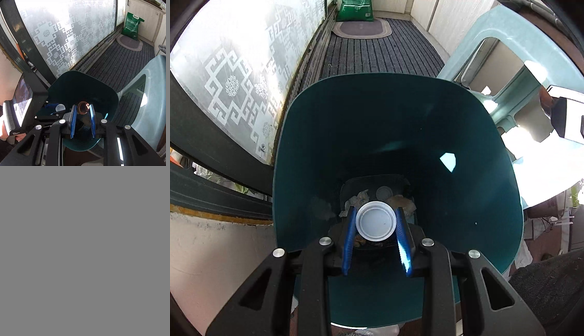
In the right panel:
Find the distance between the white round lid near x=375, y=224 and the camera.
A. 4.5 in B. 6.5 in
A
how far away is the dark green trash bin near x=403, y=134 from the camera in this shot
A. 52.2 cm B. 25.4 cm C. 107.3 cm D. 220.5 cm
B
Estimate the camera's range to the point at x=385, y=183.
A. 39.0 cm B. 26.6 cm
A
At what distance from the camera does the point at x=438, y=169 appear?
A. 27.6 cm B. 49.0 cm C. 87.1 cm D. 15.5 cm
A
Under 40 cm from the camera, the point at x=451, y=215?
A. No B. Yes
B
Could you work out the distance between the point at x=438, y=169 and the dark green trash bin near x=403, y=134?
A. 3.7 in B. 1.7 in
A
